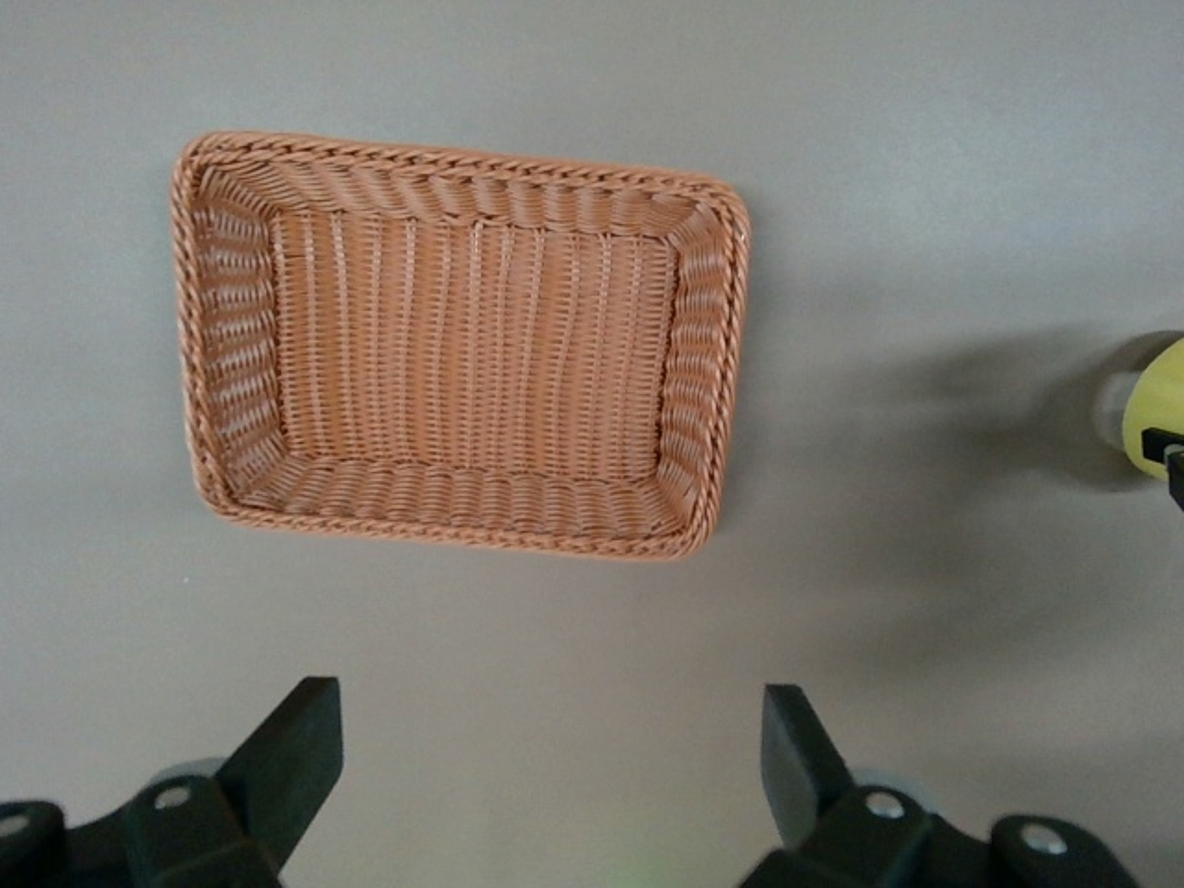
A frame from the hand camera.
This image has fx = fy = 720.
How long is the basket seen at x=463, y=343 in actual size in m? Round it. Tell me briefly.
0.35m, roughly.
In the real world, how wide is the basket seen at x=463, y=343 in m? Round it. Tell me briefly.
0.24m wide.
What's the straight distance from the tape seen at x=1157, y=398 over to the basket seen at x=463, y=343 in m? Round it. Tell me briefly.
roughly 0.47m
